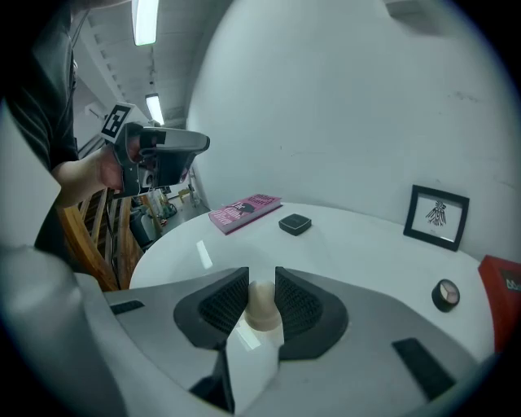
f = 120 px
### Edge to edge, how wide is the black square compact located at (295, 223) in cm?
7.0 centimetres

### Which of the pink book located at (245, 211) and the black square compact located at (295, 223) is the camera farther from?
the pink book

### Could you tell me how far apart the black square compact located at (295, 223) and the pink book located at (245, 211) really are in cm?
17.5 centimetres

